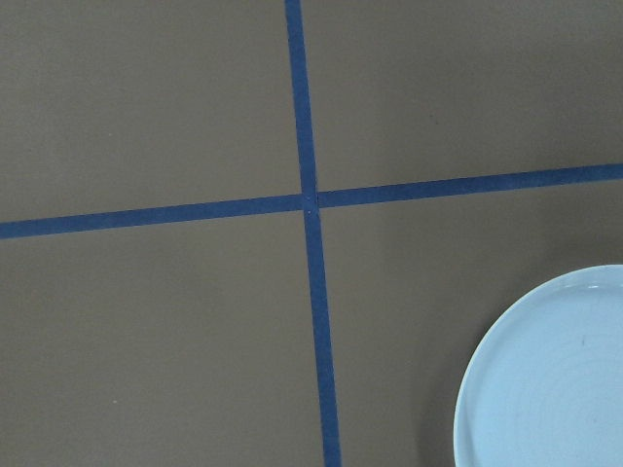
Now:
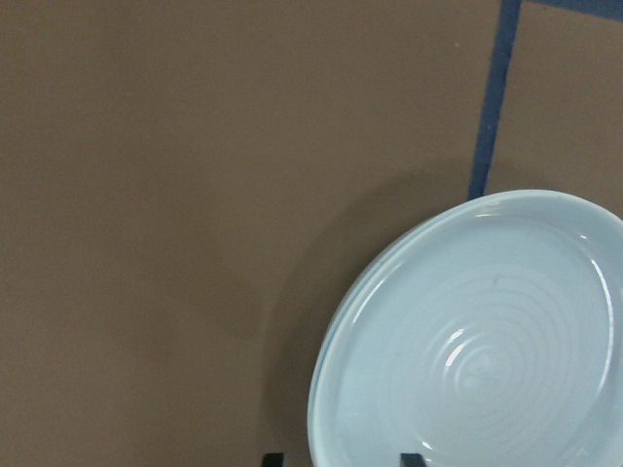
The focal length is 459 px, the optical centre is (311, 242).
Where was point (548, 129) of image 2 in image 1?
out of view
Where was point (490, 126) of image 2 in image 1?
out of view
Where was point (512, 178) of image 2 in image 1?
out of view
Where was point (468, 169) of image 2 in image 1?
out of view
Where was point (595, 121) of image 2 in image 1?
out of view
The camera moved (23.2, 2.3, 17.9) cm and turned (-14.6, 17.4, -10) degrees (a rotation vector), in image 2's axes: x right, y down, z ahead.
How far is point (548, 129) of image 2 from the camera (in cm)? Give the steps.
Match in image 1: out of view, so can't triangulate
Depth by eye ≈ 21.2 cm
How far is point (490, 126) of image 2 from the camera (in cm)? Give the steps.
Match in image 1: out of view, so can't triangulate
Depth by eye ≈ 20.4 cm
